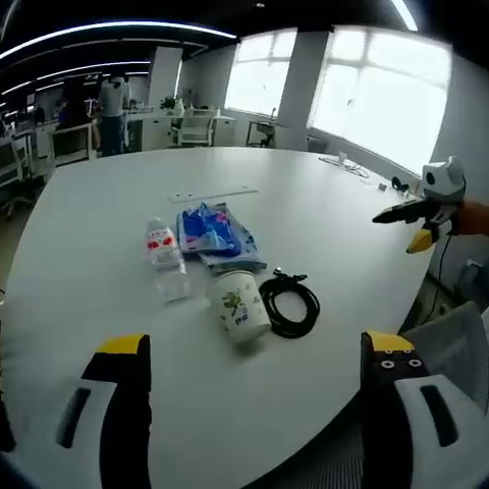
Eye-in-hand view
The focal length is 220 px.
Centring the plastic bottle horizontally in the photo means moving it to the right.
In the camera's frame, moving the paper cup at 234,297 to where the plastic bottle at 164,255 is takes 11 centimeters left, 5 centimeters up and 4 centimeters forward.
